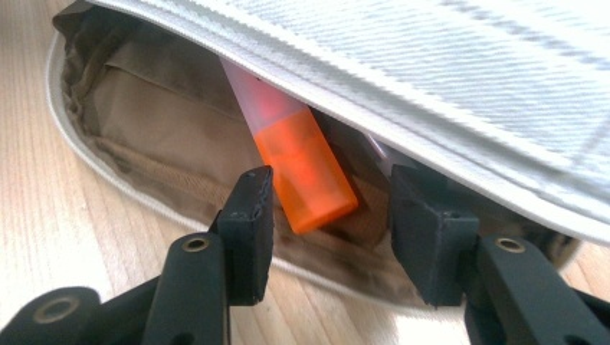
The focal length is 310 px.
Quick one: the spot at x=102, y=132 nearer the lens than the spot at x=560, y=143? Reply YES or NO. NO.
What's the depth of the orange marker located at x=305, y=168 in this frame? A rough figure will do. 10 cm.
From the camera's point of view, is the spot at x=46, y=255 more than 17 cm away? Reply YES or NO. NO.
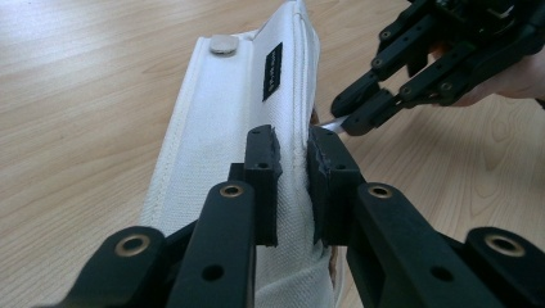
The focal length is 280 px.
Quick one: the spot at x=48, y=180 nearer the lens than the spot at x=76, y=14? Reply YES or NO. YES.
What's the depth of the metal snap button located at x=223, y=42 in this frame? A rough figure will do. 25 cm.
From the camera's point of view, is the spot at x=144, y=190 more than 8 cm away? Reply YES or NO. YES.
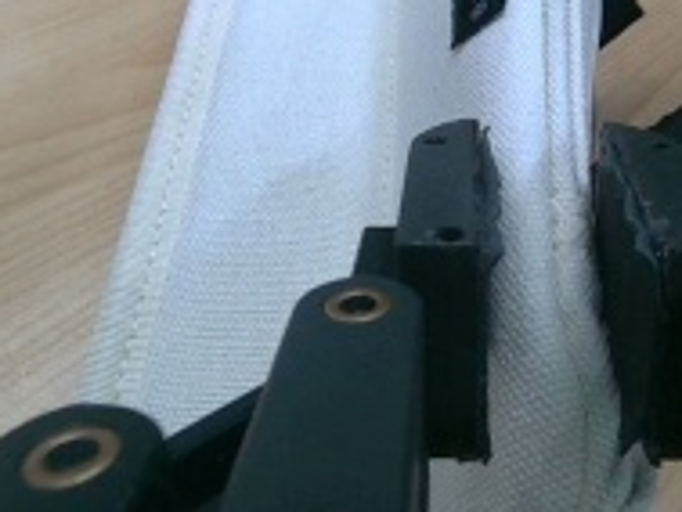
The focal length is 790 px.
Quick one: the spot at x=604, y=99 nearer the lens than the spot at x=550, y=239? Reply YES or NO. NO.
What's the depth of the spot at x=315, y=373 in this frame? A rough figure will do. 7 cm.
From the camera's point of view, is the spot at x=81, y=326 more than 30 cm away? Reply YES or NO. NO.
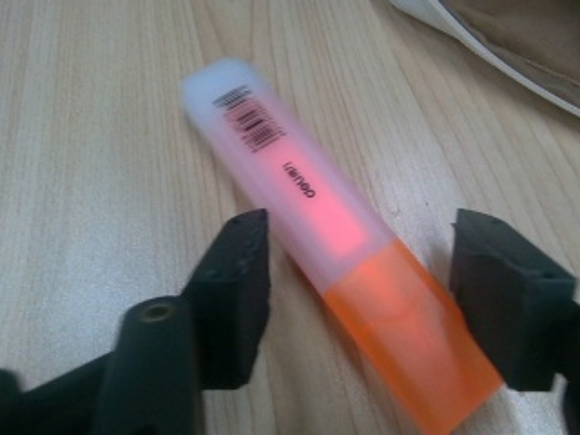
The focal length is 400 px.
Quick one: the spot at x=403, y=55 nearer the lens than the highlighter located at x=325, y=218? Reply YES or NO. NO.
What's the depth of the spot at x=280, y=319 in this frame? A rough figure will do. 11 cm.
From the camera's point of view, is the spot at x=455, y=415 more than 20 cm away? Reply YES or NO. NO.
